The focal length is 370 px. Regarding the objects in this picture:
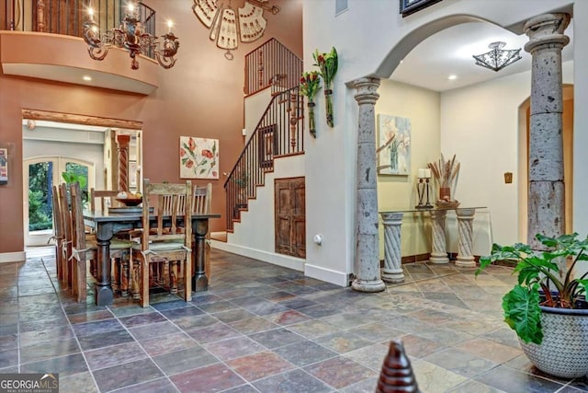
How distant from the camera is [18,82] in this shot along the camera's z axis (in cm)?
624

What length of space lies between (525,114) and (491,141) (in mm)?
552

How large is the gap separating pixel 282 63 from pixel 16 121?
4.91 metres

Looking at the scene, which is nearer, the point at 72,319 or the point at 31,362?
the point at 31,362

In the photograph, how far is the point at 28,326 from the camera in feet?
9.69

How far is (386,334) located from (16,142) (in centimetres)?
667

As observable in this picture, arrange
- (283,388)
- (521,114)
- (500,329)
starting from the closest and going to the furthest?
(283,388) → (500,329) → (521,114)

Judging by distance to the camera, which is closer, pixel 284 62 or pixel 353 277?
pixel 353 277

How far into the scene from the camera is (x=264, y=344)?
2594mm

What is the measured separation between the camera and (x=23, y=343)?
2.59m

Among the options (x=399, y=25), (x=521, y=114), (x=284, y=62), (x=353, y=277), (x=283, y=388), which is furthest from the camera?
(x=284, y=62)

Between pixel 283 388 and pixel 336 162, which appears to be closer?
pixel 283 388

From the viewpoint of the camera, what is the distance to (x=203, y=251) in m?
4.12

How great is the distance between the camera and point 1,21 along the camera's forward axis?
6059 millimetres

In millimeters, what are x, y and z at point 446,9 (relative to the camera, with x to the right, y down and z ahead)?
(1314, -1612, 3186)

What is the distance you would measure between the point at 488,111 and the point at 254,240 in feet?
13.6

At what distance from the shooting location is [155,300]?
3.72m

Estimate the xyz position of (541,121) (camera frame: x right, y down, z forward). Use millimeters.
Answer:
(1675, -510, 2492)

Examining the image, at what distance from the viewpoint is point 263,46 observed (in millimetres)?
7957

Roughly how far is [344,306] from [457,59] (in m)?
3.34

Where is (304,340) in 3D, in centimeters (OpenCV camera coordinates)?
(8, 104, 267)

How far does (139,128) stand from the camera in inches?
291

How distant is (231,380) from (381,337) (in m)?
1.19
